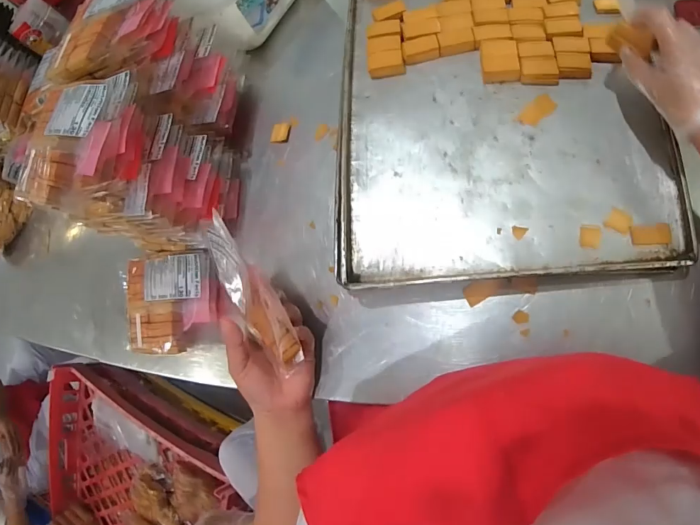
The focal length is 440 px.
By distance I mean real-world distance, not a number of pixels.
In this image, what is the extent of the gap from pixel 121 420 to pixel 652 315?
1.326 m

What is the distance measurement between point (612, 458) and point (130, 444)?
1303 mm

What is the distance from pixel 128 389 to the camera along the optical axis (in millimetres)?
1231

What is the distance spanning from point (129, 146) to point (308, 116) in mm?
207

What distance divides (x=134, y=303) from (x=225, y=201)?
160 millimetres

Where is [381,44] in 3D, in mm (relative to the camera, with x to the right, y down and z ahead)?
(22, -223, 408)

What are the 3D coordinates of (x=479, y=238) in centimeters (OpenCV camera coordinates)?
(11.2, -2.1, 36.3)

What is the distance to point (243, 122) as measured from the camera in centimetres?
49.1

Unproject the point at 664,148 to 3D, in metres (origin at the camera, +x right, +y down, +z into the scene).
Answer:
(0.288, -0.113, 0.320)

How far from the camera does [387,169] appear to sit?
0.399 m

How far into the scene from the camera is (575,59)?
0.350m

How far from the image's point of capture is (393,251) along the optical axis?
38.1cm

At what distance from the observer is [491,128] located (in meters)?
0.377

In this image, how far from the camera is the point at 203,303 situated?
445 mm

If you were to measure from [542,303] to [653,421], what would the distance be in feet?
0.629

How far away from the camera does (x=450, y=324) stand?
0.385 metres

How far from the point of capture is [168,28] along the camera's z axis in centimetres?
34.9
